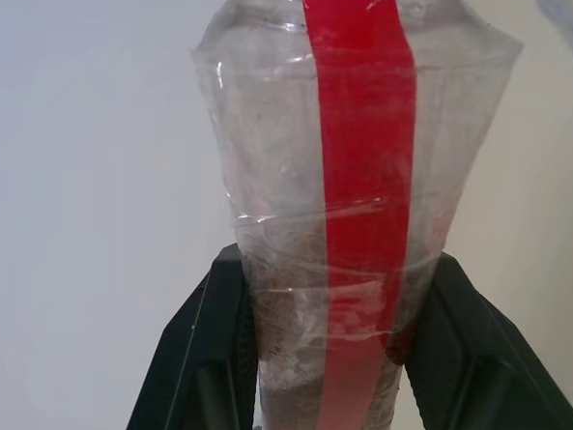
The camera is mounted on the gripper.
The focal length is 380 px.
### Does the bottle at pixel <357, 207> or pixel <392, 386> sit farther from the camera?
pixel <392, 386>

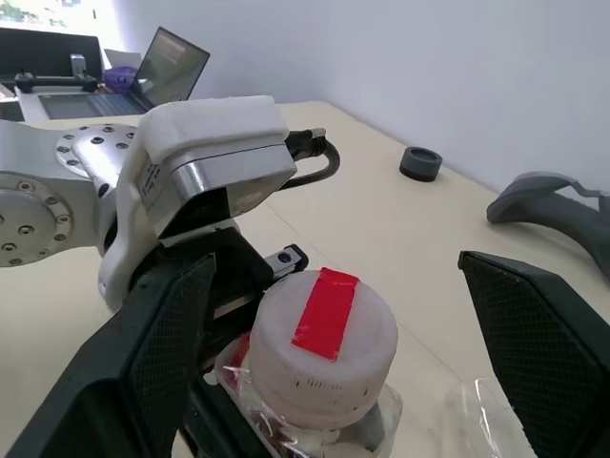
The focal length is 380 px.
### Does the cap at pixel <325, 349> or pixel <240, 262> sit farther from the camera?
pixel <240, 262>

